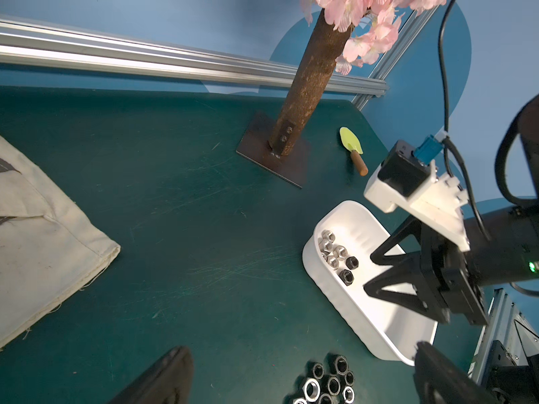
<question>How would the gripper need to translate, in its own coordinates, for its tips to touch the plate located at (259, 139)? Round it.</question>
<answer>8 cm to the left / 2 cm up / 38 cm forward</answer>
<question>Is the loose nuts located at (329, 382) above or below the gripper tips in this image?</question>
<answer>below</answer>
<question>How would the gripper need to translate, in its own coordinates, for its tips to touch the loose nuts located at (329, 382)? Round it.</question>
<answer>3 cm to the right / 22 cm down / 11 cm forward</answer>
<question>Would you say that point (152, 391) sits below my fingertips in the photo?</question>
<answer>yes</answer>
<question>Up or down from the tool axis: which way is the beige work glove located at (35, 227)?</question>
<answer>down</answer>
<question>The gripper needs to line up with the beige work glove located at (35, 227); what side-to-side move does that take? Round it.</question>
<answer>27 cm to the left</answer>
